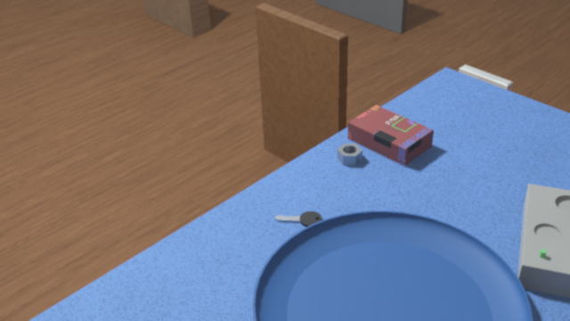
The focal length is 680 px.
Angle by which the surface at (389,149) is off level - 90°
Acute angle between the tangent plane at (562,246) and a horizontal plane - 0°
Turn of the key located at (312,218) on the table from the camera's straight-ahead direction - 74°
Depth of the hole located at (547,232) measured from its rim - 3 mm
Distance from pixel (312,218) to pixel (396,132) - 165 mm
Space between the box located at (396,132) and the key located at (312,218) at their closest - 132 mm
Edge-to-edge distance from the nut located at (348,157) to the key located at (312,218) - 94 mm
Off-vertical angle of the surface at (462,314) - 90°
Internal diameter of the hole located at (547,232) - 25 mm
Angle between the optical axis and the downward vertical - 54°
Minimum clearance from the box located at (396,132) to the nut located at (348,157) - 16 mm
